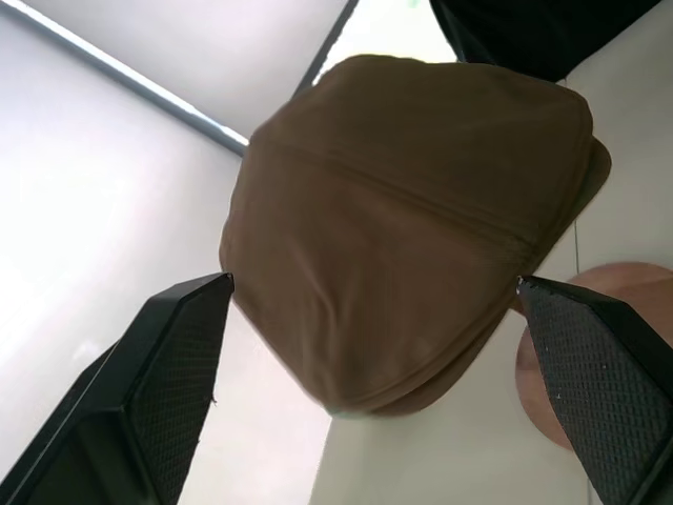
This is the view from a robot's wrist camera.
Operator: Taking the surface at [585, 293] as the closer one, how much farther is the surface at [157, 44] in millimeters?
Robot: about 886 mm
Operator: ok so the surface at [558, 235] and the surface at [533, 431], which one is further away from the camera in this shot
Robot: the surface at [533, 431]
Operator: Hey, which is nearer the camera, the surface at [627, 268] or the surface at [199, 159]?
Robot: the surface at [627, 268]
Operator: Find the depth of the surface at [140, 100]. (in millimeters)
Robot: about 953 mm
